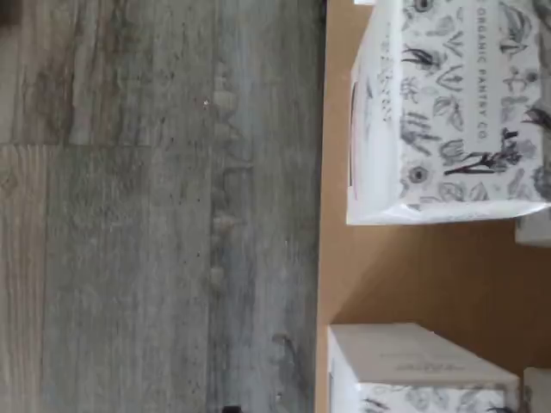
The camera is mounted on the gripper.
Q: From point (387, 392), how far is point (243, 80)? [centimeters] Return JSON.
A: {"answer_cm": 33.7}
Q: Taking point (384, 33) as the closer one, how much farther is point (243, 80)? [centimeters] Return JSON.
A: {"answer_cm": 22.6}
Q: Which is closer to where the photo was taken from, point (387, 392) or point (154, 81)? Return JSON.
A: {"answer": "point (387, 392)"}
